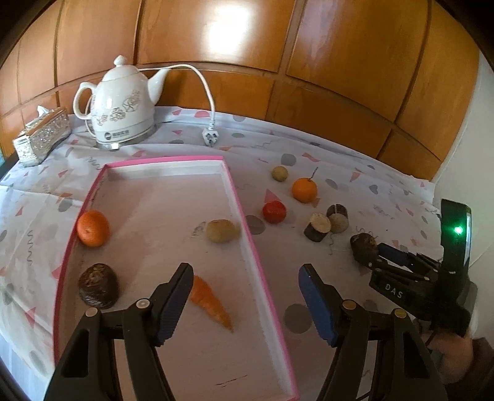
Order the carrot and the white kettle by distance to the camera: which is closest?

the carrot

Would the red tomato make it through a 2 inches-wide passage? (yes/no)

yes

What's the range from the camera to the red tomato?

9.0 inches

